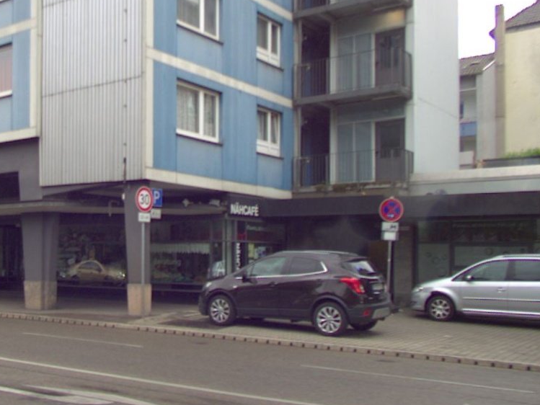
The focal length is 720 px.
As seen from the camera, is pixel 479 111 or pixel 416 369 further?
pixel 479 111

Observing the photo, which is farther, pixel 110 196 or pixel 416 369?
pixel 110 196

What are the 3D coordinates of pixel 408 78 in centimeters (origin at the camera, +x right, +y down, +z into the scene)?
(398, -360, 2335)

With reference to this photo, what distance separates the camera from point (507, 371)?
11.7 m

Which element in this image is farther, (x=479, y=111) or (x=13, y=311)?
(x=479, y=111)

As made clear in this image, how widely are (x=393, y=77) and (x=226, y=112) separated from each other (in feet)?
19.9

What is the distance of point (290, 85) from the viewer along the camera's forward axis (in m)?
23.9

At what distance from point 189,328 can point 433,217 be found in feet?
29.5

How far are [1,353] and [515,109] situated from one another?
43.9m

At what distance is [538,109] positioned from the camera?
4859 cm

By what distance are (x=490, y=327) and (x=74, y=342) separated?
10048 mm

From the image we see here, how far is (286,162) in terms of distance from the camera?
23.4 metres

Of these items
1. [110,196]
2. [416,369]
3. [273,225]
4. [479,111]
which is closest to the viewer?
[416,369]

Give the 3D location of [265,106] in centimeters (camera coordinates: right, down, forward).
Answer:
(-20, -282, 2241)

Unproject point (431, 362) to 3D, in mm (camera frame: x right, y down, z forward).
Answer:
(2518, 2531, 12381)

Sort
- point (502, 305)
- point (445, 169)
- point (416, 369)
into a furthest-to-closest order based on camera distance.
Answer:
point (445, 169)
point (502, 305)
point (416, 369)

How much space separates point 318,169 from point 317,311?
1133 cm

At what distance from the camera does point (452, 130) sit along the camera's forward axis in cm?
2656

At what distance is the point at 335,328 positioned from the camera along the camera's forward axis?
14.7m

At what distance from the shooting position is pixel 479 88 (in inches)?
1842

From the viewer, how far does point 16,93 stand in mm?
19150

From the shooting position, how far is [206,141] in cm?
1958

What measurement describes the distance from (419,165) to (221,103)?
22.5 feet
